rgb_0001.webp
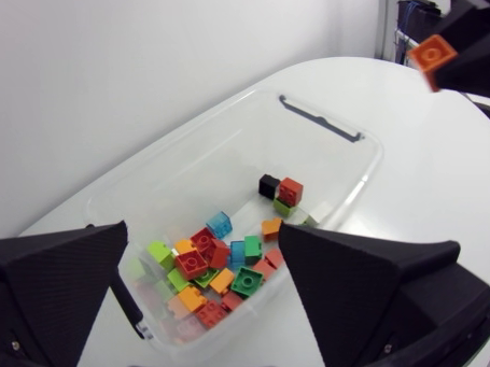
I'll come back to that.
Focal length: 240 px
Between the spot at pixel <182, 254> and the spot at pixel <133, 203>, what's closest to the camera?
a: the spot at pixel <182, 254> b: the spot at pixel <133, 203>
b
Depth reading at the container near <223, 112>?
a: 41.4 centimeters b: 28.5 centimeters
b
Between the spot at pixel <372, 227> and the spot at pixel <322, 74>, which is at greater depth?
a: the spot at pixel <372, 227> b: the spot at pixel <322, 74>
b
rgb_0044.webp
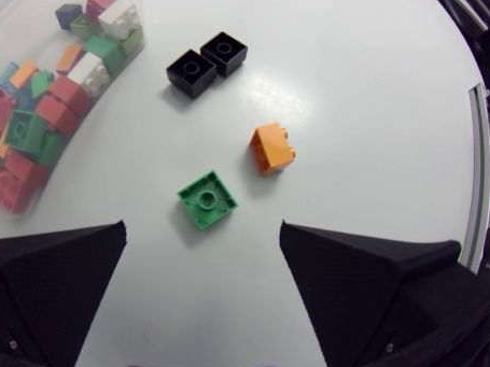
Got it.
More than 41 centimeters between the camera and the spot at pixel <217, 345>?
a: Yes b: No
b
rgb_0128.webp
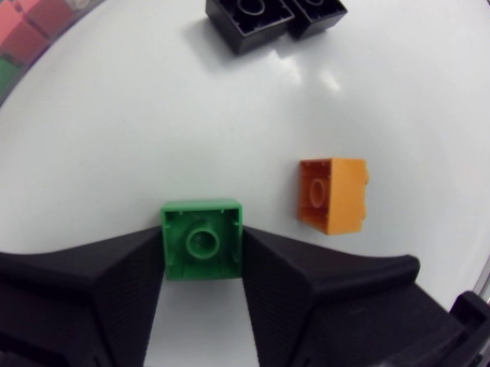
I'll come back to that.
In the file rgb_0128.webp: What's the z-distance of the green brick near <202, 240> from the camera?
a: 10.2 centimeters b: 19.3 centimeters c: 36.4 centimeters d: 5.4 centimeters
a
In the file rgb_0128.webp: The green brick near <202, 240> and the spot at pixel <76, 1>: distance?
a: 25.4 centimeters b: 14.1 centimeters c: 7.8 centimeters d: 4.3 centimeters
b
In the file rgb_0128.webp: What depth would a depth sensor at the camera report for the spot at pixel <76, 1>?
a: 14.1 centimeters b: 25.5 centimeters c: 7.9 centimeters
c
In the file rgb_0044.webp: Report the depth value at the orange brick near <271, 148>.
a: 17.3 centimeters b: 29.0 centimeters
a
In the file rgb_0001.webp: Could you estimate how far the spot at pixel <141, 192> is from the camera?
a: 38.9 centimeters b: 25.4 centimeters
b
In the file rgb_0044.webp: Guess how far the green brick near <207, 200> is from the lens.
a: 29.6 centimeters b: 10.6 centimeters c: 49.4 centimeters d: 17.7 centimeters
d
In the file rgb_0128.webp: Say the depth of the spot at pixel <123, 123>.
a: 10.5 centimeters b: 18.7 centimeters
a
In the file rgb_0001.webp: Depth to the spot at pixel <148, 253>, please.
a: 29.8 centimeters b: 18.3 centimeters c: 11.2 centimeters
a
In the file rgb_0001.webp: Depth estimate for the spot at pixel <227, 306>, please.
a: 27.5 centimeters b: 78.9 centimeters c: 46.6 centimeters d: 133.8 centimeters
a
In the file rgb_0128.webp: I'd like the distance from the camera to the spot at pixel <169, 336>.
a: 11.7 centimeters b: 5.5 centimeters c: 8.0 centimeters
a
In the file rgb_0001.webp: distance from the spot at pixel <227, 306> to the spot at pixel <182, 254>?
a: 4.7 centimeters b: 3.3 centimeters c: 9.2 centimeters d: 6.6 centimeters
c
